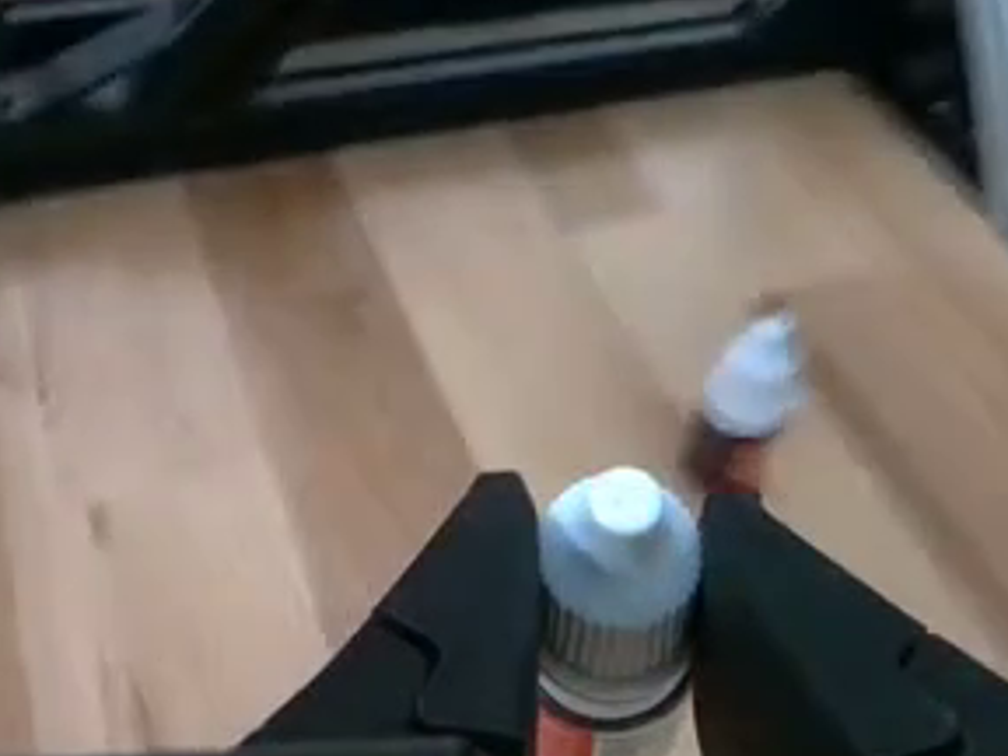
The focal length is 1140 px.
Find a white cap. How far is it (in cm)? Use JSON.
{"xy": [750, 407], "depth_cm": 23.3}
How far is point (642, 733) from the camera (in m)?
0.098
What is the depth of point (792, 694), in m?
0.072
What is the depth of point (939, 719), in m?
0.063
